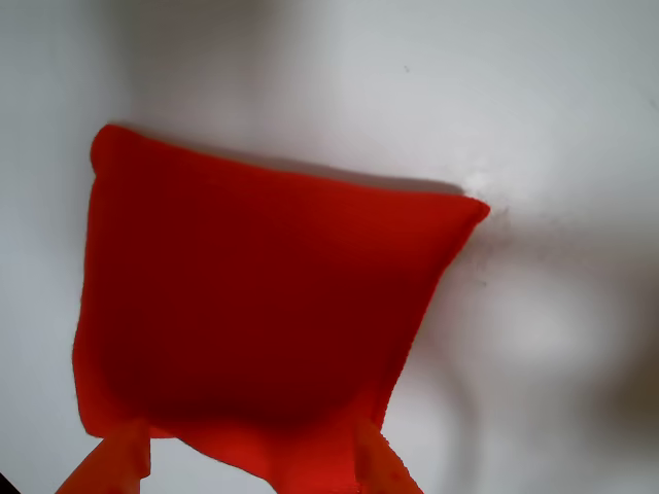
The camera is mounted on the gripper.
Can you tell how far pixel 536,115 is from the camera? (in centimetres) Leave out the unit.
10.7

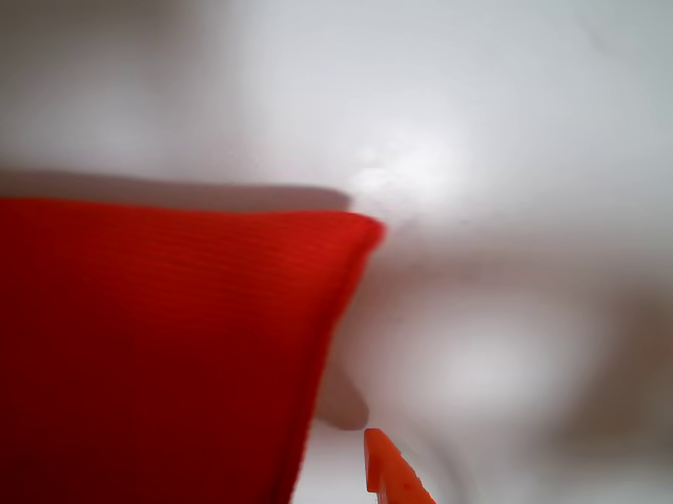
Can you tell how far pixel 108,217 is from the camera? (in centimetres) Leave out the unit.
8.4

